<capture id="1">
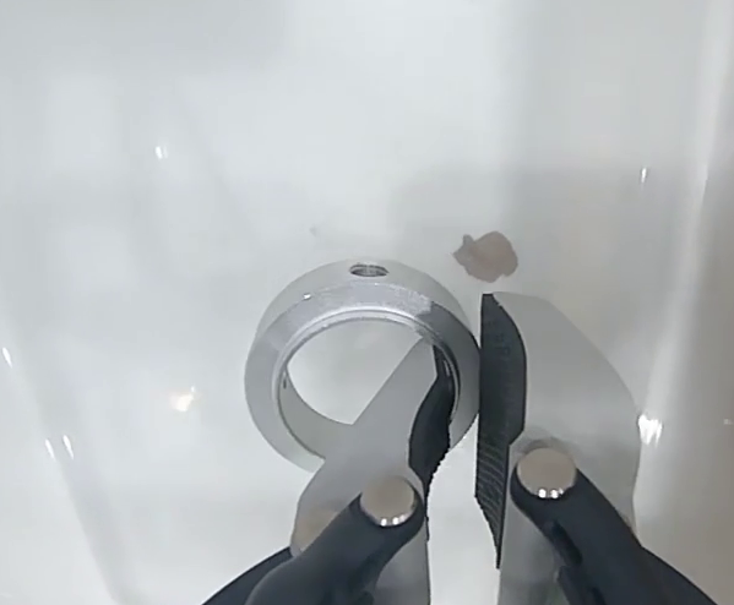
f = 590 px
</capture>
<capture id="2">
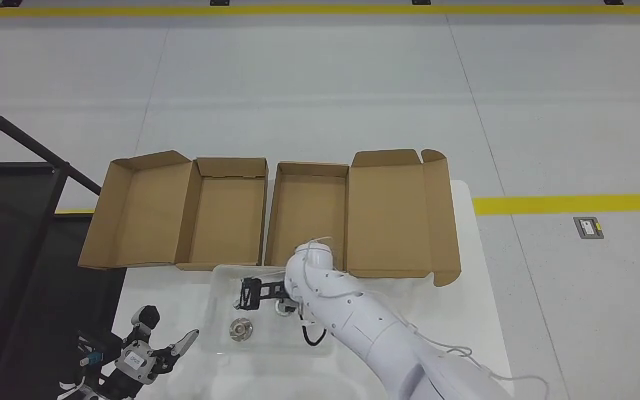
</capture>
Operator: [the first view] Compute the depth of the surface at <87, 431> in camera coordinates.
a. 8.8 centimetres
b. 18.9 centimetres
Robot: b
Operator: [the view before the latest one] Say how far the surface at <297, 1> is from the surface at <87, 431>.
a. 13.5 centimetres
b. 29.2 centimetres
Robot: a
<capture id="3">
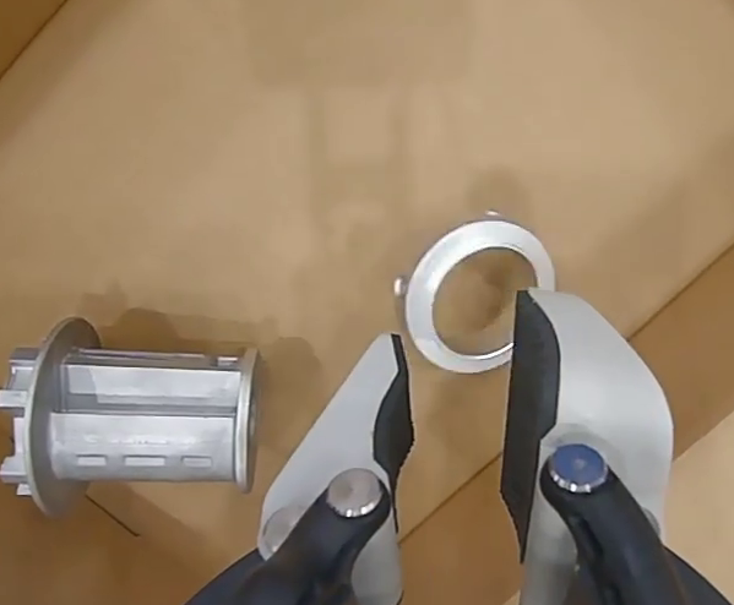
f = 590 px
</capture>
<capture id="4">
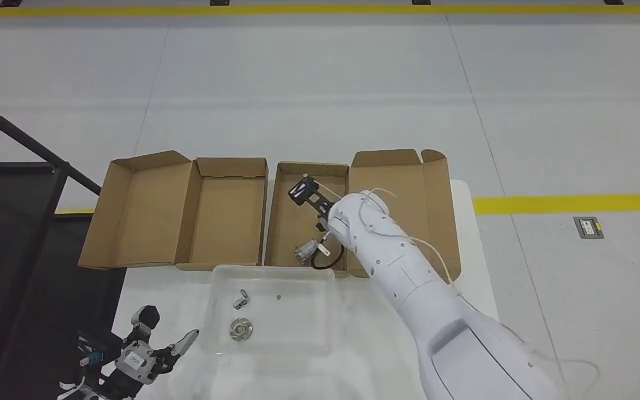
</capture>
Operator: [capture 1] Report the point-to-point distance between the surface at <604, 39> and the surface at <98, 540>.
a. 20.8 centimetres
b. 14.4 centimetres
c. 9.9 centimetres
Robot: a
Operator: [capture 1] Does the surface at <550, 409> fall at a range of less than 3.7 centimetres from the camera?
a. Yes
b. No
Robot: b
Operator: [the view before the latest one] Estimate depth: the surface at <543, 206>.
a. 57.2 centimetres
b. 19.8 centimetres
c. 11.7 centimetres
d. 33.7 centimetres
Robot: b
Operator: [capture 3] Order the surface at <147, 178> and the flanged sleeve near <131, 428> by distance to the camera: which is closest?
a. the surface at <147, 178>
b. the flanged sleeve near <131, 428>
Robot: b
